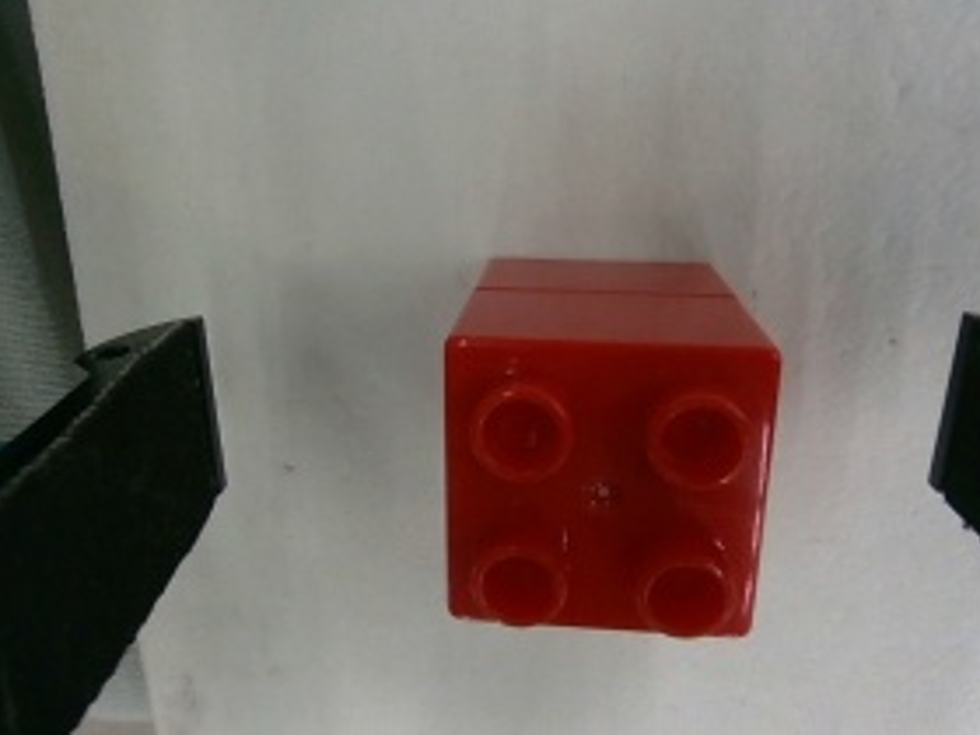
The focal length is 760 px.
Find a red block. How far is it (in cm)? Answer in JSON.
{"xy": [610, 449], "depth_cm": 7.1}
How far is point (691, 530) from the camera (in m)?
0.072
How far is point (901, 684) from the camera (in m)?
0.122
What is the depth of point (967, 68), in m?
0.096
